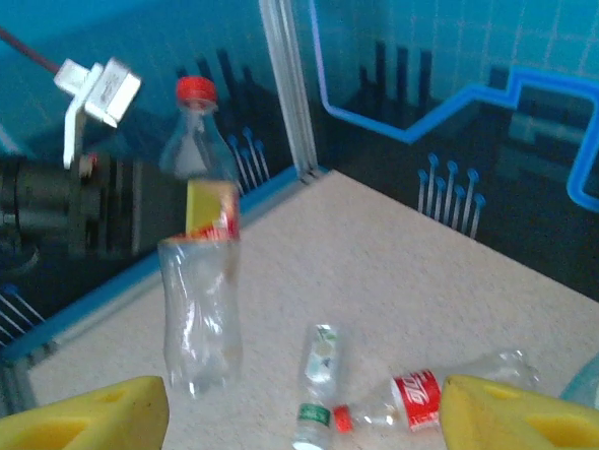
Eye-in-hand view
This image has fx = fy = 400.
Input: If the red-labelled bottle @ (422, 391) is pushed straight away from the white-capped bottle @ (316, 401), which way does the red-labelled bottle @ (422, 391) slide in the image, right or left? Format: JSON
Output: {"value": "right"}
Input: If you widened the canvas to add room next to the red-labelled bottle @ (422, 391) on the side away from the white-capped bottle @ (316, 401), which edge would you extend, left or right? Format: JSON
Output: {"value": "right"}
